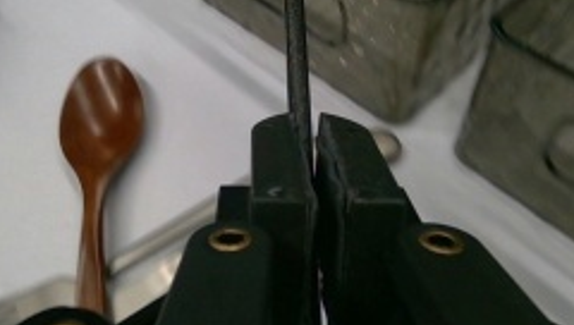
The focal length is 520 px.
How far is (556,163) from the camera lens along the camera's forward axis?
0.191 m

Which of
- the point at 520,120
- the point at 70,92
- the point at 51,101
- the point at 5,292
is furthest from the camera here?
the point at 51,101

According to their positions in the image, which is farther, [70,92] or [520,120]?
[70,92]

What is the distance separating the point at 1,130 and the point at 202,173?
0.115 m

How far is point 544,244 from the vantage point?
21.4 centimetres

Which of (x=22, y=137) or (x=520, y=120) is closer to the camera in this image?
(x=520, y=120)

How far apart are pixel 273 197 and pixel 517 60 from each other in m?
0.130

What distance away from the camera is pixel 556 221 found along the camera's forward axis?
0.211 m

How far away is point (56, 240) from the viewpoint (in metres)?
0.227

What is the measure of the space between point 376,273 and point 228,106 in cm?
19.2

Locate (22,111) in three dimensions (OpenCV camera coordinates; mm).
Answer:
(-142, -27, 268)

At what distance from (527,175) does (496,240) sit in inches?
1.14

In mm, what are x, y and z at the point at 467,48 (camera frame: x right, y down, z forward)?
(83, -53, 243)

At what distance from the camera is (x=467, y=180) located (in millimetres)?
230

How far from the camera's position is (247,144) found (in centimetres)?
24.6

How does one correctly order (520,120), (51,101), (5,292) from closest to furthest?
(520,120)
(5,292)
(51,101)

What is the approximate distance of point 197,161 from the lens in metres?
0.243

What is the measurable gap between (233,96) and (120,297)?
0.360 ft

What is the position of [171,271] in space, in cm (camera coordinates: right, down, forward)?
(-4.8, 4.4, 21.4)

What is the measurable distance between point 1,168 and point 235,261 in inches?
9.00

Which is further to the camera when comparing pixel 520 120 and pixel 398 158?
pixel 398 158

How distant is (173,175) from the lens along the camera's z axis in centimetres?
24.0

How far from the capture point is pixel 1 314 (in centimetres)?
21.1
